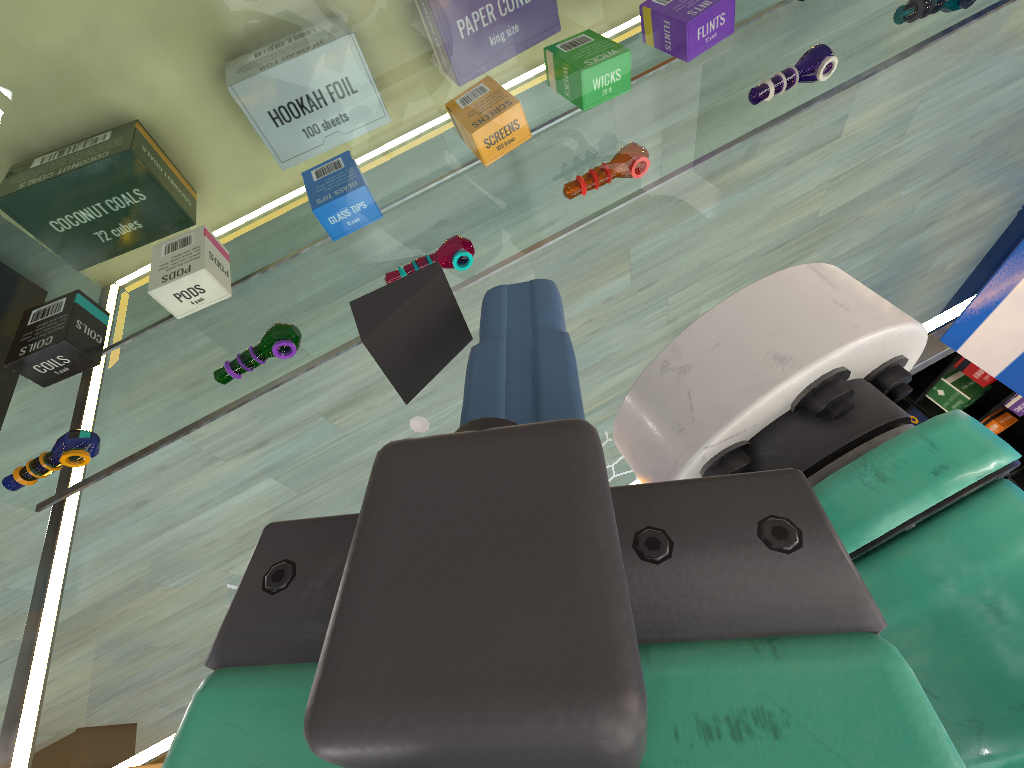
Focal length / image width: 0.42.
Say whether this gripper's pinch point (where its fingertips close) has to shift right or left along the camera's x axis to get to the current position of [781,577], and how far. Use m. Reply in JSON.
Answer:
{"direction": "right", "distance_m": 0.026}

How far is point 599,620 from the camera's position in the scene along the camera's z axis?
34 mm

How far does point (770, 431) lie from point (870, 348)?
0.048m

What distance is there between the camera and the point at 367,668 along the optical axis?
0.112 feet

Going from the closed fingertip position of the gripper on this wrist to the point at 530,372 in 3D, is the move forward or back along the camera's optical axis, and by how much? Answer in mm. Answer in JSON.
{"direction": "back", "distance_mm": 33}

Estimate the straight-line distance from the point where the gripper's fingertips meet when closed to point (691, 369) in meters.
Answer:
0.098

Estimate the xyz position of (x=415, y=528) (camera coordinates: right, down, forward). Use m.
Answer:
(-0.009, 0.013, 0.042)

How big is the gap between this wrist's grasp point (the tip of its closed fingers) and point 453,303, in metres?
0.020

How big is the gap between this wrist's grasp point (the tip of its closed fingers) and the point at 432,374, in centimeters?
3.3

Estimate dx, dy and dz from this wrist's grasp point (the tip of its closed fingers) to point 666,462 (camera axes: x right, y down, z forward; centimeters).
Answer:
(6.5, 5.6, 7.5)

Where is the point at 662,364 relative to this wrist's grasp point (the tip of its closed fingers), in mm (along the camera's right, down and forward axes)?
(63, 12, 75)

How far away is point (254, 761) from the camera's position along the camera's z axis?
0.046 m

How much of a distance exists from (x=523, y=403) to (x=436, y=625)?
5.5 cm

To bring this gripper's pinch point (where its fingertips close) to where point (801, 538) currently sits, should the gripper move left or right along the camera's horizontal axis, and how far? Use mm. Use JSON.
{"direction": "right", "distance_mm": 30}

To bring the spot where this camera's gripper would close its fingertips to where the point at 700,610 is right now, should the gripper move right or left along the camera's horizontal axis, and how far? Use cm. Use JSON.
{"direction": "right", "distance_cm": 1.7}

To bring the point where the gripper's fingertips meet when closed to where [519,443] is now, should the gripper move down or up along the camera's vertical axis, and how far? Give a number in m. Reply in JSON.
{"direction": "down", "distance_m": 0.027}

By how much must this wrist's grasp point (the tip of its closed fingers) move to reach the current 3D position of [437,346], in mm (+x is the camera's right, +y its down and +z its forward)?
(-25, 10, 4)

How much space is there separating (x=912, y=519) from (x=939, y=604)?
27mm

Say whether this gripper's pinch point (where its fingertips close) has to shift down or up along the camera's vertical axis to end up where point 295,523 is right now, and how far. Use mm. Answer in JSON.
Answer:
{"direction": "down", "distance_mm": 42}

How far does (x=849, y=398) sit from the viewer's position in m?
0.182
